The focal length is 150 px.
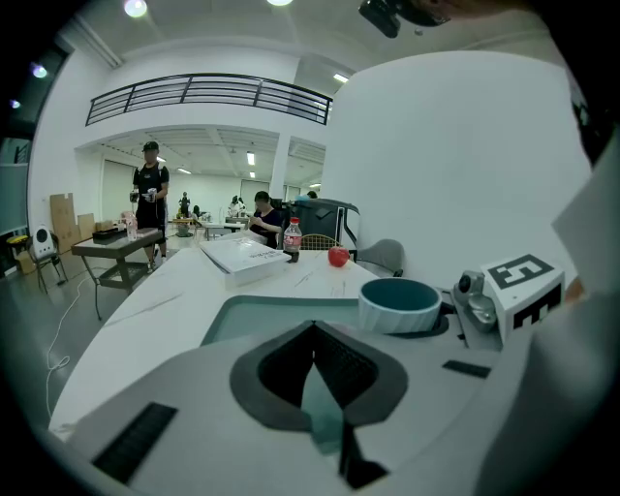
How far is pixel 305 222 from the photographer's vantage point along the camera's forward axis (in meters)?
1.373

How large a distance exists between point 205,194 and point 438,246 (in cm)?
606.0

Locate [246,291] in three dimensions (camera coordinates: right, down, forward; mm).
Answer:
(-144, 94, 315)

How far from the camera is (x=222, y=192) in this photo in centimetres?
452.7

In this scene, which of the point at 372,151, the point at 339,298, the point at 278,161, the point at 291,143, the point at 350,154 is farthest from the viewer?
the point at 291,143

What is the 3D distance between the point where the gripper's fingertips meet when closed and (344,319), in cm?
18.6

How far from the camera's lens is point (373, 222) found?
1.531 m

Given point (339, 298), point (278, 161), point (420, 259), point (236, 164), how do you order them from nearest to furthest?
1. point (339, 298)
2. point (420, 259)
3. point (278, 161)
4. point (236, 164)

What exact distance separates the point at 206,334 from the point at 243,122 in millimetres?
3177

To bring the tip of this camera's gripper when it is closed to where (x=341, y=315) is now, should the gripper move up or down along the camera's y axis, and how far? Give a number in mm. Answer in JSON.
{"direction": "down", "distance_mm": 77}

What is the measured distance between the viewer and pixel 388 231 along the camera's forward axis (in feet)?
4.409

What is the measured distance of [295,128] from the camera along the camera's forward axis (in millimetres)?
2293

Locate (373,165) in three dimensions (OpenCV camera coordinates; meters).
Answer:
(0.749, -1.001, 1.503)

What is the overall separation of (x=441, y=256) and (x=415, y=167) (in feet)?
2.668

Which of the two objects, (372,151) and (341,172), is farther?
(341,172)

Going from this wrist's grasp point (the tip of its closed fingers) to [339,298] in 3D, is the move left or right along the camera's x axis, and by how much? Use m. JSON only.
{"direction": "right", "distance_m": 0.058}

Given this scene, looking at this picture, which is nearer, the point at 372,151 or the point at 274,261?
the point at 274,261

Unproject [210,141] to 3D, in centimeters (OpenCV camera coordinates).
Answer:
(-240.0, -263.6, 267.5)

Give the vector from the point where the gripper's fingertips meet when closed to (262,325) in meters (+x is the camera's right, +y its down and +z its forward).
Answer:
(-0.087, 0.073, 0.112)

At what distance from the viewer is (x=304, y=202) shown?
1.331 m

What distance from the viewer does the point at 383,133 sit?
1.326 meters

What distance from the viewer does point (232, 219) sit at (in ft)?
12.402

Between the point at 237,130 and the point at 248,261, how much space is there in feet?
10.116

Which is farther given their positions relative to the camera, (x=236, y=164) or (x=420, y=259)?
(x=236, y=164)

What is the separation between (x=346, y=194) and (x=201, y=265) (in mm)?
2001

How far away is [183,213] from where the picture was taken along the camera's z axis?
13.779 ft

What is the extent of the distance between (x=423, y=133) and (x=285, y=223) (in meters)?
1.908
